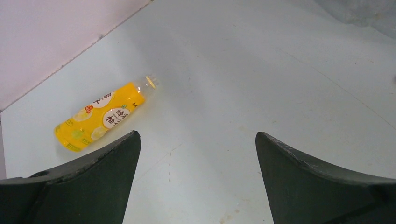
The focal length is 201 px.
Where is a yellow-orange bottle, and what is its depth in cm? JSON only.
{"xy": [100, 117], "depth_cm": 37.3}
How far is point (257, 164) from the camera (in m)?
0.32
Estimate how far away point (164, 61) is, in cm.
45.5
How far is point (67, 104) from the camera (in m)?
0.49
